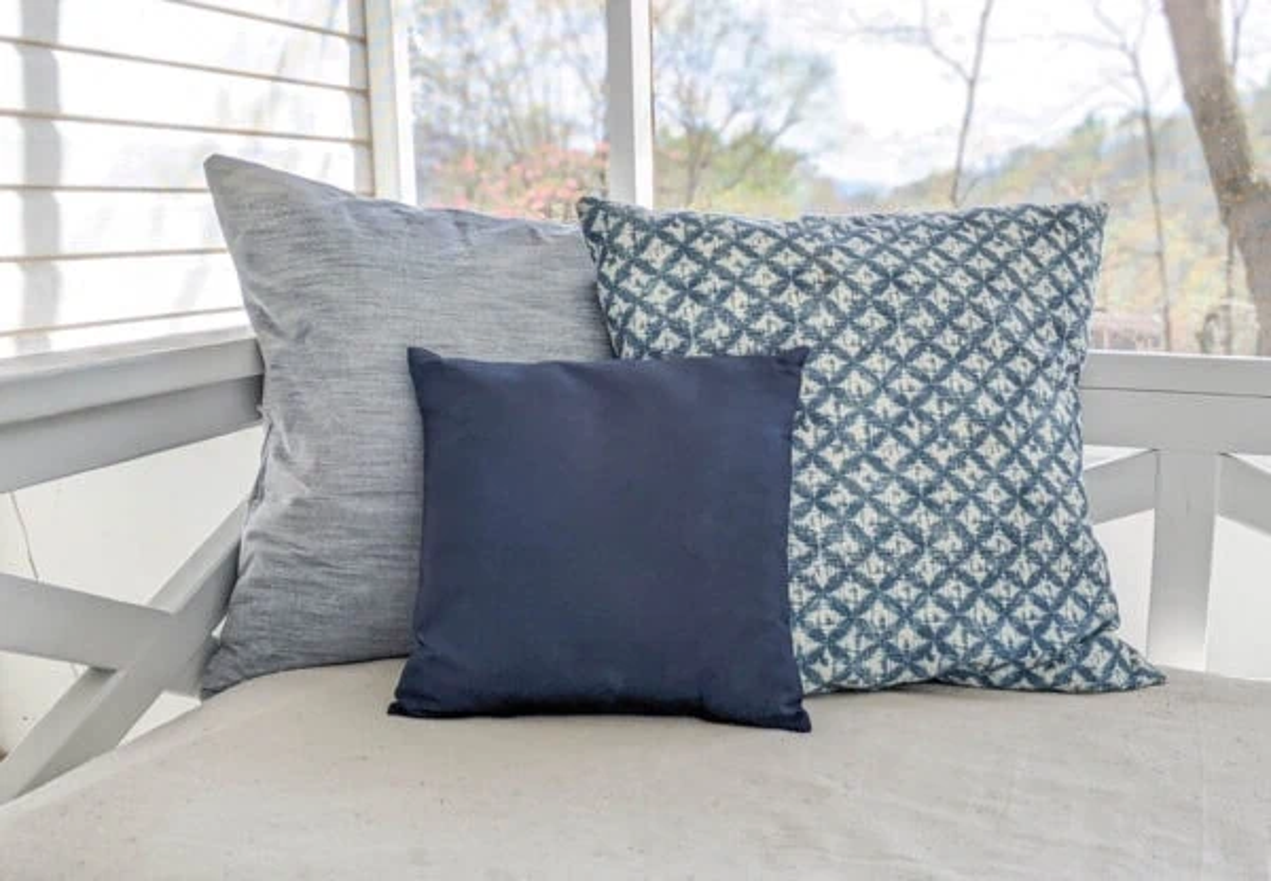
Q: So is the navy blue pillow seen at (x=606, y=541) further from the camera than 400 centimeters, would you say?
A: No.
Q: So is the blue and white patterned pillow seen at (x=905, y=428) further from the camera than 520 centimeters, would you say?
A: No.
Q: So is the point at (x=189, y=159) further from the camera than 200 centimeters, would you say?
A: Yes.
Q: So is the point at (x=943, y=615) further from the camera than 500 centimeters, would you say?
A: No.
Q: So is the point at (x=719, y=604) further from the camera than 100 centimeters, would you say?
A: Yes.
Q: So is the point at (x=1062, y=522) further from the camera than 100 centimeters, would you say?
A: Yes.
